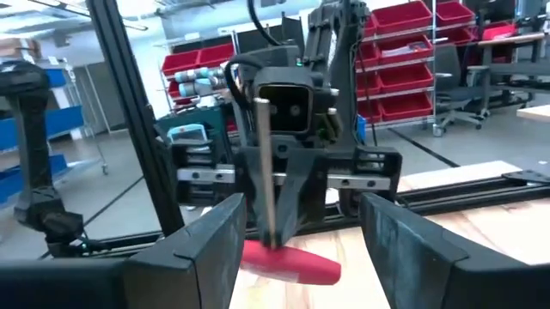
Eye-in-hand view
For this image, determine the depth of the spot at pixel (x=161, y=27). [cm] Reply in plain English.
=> From the lens, the spot at pixel (x=161, y=27) is about 458.0 cm away.
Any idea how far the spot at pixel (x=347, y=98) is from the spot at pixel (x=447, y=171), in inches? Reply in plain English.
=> In the real scene, the spot at pixel (x=347, y=98) and the spot at pixel (x=447, y=171) are separated by 15.1 in, point to point.
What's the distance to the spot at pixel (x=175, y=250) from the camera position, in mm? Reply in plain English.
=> Seen from the camera, the spot at pixel (x=175, y=250) lies at a depth of 62 mm.
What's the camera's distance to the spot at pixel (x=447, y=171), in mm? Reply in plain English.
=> The spot at pixel (x=447, y=171) is at a depth of 673 mm.
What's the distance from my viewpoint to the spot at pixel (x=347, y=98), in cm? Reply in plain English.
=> The z-distance from the camera to the spot at pixel (x=347, y=98) is 47.0 cm.
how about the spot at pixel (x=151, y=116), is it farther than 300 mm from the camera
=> Yes
